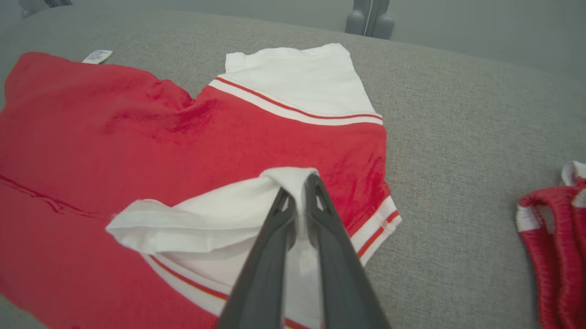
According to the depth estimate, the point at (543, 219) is 14.7 centimeters from the camera.
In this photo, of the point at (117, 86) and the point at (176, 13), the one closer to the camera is the point at (117, 86).
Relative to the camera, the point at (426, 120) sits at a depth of 20.4 centimeters.
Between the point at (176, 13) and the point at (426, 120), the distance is 36.1 centimeters.
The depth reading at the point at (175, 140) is 19.9 centimeters.
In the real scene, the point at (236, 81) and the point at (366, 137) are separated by 13.4 centimeters, point to point.
